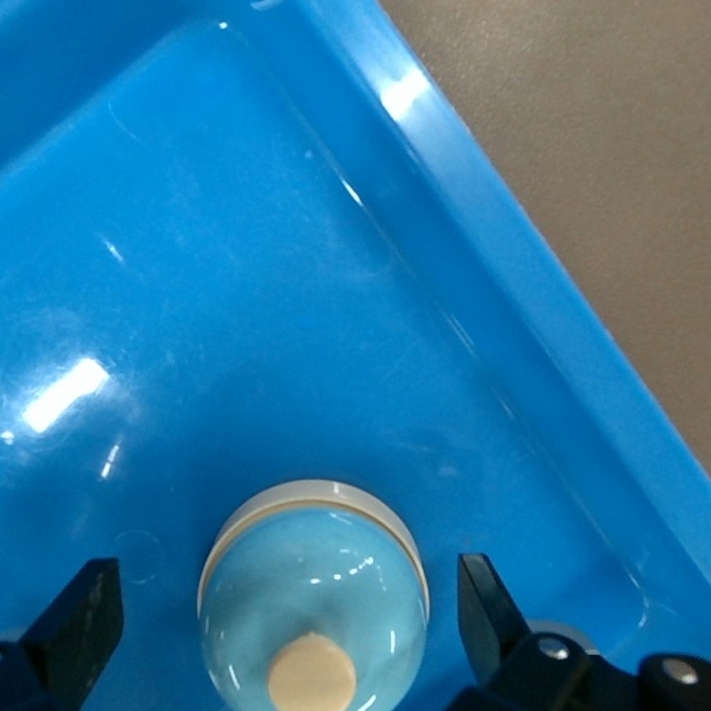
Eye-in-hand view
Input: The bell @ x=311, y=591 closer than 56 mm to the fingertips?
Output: Yes.
